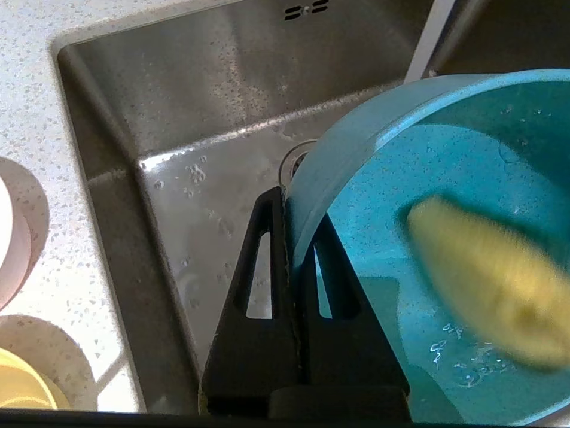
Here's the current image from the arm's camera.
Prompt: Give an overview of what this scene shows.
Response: A blue basin is held over a metal sink, with a blurred yellow object and a little water inside it. A light countertop runs alongside the sink, with parts of a pale pinkish round item and a yellow round container at the left edge.

Prompt: Along the viewing direction, how far away is point (18, 84) (inches)?
Response: 13.2 inches

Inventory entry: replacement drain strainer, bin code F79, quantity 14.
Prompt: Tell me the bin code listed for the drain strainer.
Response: F79

Prompt: i need the depth for the yellow sponge located at (497, 286)
Report lengths in inches.
Response: 6.3 inches

Prompt: Next: point (512, 146) or point (195, 249), which is closer to the camera?
Response: point (512, 146)

Prompt: In this image, which is closer: point (102, 401) or point (77, 266)?
Response: point (102, 401)

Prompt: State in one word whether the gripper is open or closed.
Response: Closed

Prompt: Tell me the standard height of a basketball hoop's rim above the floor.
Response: 10 feet (about 3.05 m)

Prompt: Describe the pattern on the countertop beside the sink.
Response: The pale countertop is covered in small darker speckles.

